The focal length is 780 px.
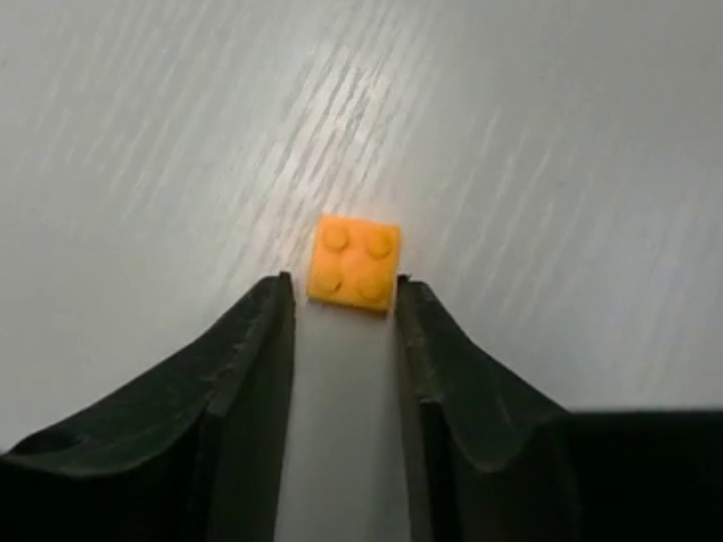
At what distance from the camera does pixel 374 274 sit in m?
0.150

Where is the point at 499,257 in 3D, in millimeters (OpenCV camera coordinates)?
(27, -3, 155)

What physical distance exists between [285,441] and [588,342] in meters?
0.062

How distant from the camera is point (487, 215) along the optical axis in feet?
0.509

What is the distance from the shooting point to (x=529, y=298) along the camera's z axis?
0.154 m

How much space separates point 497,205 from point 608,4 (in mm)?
49

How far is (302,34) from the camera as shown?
0.157m

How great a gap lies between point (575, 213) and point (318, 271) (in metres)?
0.053

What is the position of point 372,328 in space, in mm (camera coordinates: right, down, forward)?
(2, 11, 153)

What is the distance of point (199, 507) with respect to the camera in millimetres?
90

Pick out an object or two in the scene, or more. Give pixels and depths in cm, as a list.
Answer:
- square orange lego (352, 265): 15.0 cm

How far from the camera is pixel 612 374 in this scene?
0.153 meters

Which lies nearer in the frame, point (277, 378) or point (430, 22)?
point (277, 378)

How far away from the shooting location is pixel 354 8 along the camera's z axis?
158 mm

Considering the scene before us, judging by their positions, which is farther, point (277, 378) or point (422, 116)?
point (422, 116)

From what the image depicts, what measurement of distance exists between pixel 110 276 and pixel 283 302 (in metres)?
0.037

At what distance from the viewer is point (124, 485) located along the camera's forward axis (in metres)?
0.066
